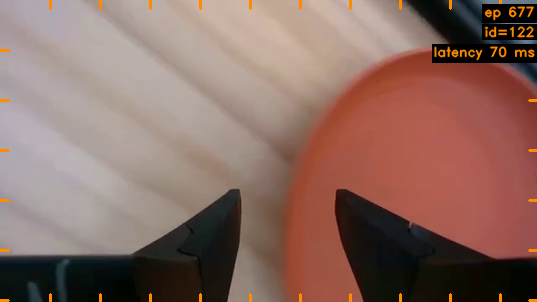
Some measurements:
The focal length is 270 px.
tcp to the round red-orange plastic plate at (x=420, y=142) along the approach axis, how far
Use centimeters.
6.7
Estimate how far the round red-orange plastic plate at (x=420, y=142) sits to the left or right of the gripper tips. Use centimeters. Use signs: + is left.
-8.6
